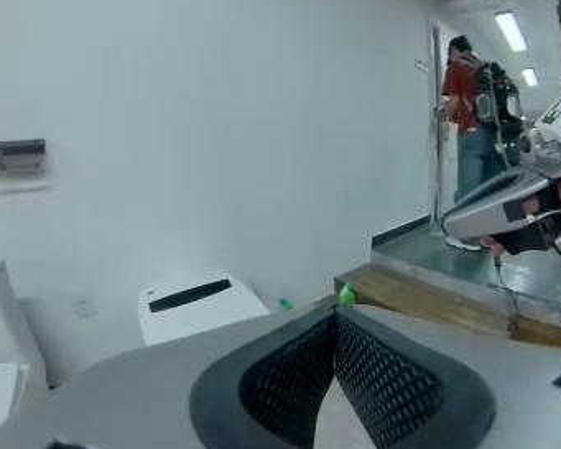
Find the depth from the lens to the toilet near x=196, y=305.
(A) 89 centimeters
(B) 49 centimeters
A
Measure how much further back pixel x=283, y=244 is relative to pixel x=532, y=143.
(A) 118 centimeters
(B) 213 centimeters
A
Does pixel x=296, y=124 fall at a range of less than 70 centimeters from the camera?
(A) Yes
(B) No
B
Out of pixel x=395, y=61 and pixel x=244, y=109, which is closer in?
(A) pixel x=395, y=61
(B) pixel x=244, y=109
B
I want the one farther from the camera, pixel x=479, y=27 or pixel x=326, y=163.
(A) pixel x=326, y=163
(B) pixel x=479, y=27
B
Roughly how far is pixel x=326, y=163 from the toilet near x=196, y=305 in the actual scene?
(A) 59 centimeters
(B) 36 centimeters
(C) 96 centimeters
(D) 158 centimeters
C
